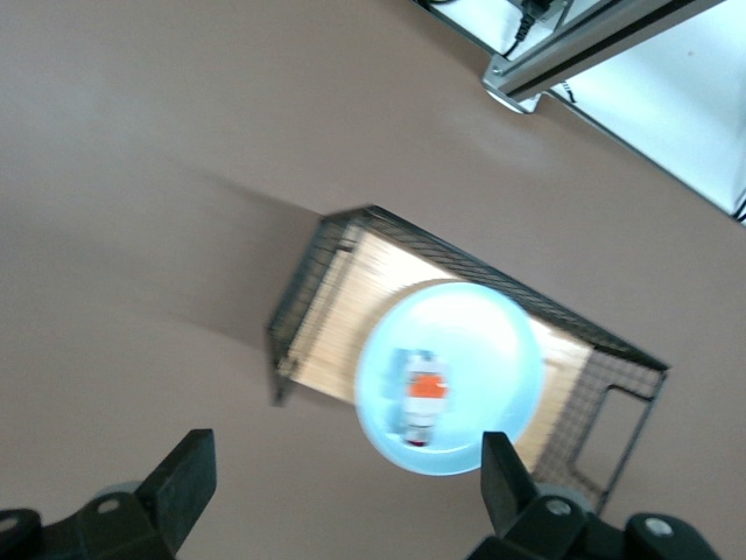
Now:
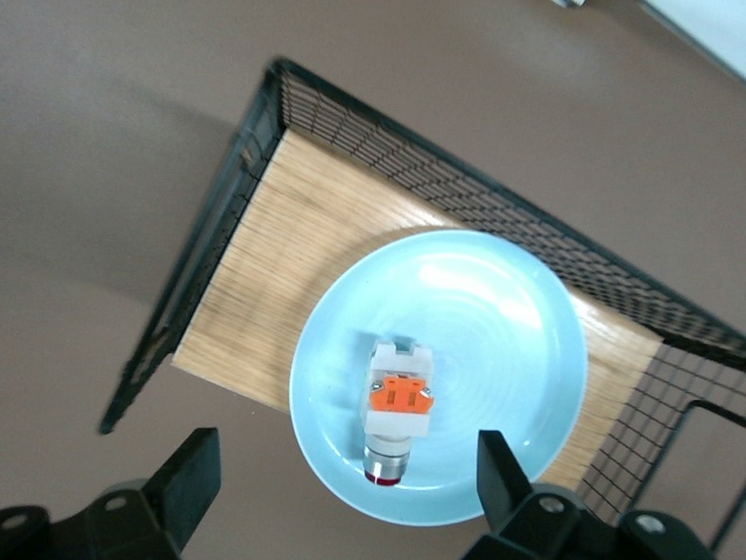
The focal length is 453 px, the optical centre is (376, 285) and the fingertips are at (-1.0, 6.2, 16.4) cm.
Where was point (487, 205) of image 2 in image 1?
[477, 271]
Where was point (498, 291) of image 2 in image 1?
[485, 320]
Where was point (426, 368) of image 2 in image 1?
[440, 369]
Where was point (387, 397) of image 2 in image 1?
[417, 388]
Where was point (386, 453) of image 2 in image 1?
[417, 424]
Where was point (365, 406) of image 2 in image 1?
[403, 395]
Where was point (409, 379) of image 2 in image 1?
[431, 376]
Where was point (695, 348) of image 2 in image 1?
[611, 351]
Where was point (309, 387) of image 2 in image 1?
[367, 386]
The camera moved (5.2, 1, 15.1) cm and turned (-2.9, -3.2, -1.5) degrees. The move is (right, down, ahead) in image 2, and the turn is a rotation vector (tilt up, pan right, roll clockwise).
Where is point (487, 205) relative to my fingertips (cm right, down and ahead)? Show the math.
In image 1: (477, 271)
Lens distortion: small
Corrected for the turn = (477, 271) rotated by (2.9, 3.2, 1.5) degrees = (505, 251)
Parallax in y = 251 - 205 = 46 px
Pixels from centre = 251 - 285 = -34 px
Depth = (focal length · move down - pixels from centre · move ahead) / parallax = (453 · 1 - (-34) · 15.1) / 46 = (453 - (-513.4)) / 46 = 966.4 / 46 = 21.0 cm
Right of the camera = (x - centre x) · depth / focal length = (487 - 376) · 21.0 / 453 = 5.1 cm
Down from the camera = (y - centre y) · depth / focal length = (205 - 285) · 21.0 / 453 = -3.7 cm
From the fingertips = (right, down, depth) - fingertips = (5.1, -3.7, 21.0) - (-1.0, 6.2, 16.4) = (6.1, -9.9, 4.6) cm
Between the fingers? no
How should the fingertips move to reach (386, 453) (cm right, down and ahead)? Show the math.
In image 1: (417, 424)
Lens distortion: small
Corrected for the turn = (417, 424) rotated by (2.9, 3.2, 1.5) degrees = (439, 401)
Parallax in x = 439 - 386 = 53 px
Pixels from centre = 439 - 376 = 63 px
Depth = (focal length · move right - pixels from centre · move ahead) / parallax = (453 · 5.2 - 63 · 15.1) / 53 = (2355.6 - 951.3) / 53 = 1404.3 / 53 = 26.5 cm
Right of the camera = (x - centre x) · depth / focal length = (386 - 376) · 26.5 / 453 = 0.6 cm
Down from the camera = (y - centre y) · depth / focal length = (453 - 285) · 26.5 / 453 = 9.8 cm
From the fingertips = (right, down, depth) - fingertips = (0.6, 9.8, 26.5) - (-1.0, 6.2, 16.4) = (1.6, 3.6, 10.1) cm
Between the fingers? no
